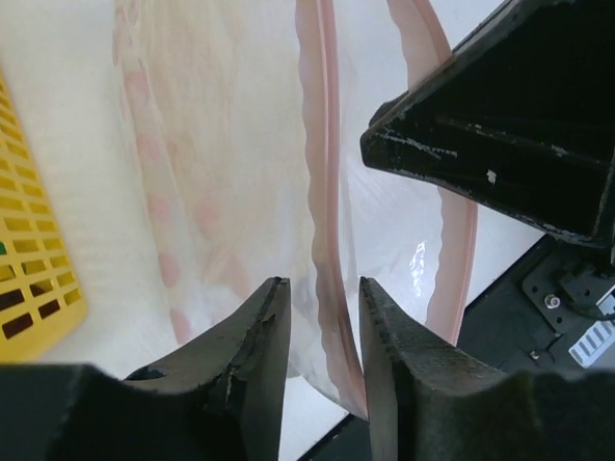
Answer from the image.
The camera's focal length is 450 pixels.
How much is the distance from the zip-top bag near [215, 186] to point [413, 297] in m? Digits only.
0.206

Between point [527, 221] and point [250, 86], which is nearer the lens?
point [527, 221]

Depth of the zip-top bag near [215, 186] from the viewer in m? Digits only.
0.401

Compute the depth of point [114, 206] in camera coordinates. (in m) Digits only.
0.400

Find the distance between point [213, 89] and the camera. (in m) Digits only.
0.401

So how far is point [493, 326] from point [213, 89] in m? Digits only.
0.341

